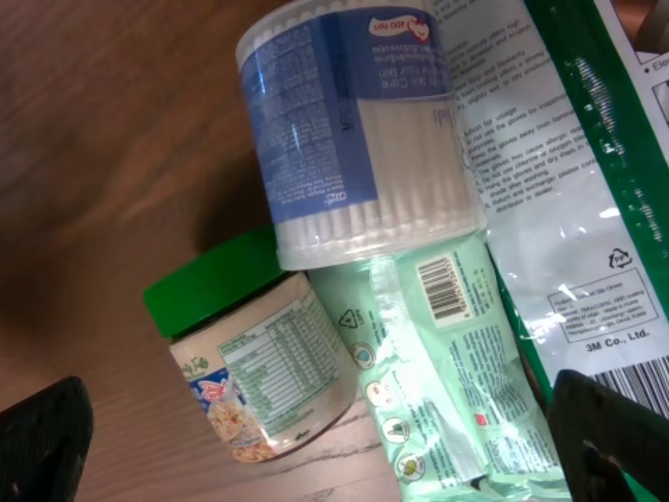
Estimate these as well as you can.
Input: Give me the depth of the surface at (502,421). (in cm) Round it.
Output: About 19 centimeters.
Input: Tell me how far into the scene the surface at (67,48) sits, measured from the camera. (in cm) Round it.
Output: 23 centimeters, roughly.
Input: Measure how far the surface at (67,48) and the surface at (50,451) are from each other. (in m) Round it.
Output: Looks like 0.23 meters.
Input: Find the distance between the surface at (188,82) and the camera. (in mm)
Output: It's 224 millimeters away.
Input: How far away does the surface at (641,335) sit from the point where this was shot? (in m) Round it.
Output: Close to 0.18 meters.
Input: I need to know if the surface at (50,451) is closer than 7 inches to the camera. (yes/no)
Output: Yes.
